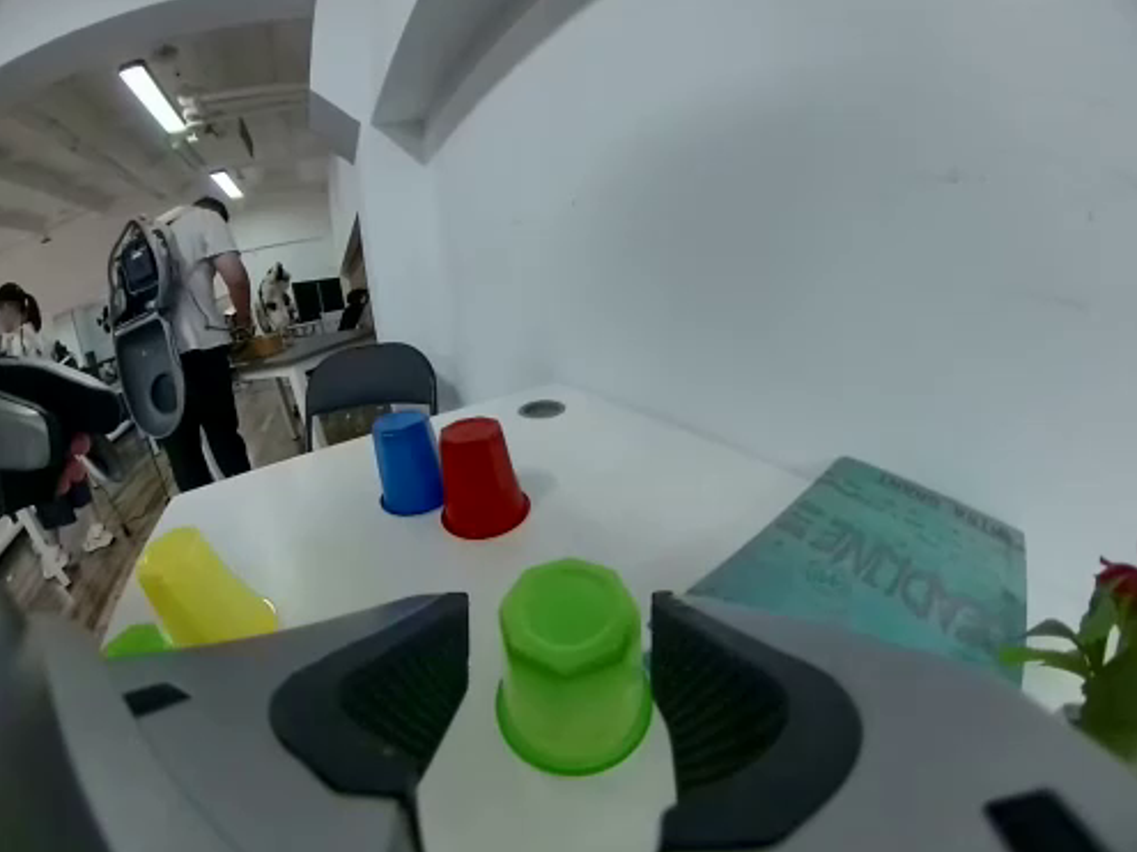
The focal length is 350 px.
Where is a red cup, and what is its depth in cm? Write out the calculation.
Pixel: (485, 499)
Edges: (445, 479), (516, 477)
Size in pixels = sqrt((516 - 445)**2 + (479 - 477)**2) = 71 px
Real size ~ 5.3 cm
Depth = focal length * real size / size in pixels = 350 * 5.3 / 71 = 26.1 cm
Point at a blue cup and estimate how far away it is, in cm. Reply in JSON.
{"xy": [403, 437], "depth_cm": 26.6}
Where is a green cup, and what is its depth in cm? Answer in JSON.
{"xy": [573, 694], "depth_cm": 9.3}
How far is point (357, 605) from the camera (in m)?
0.196
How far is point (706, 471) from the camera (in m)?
0.315
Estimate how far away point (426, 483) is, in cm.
28.2
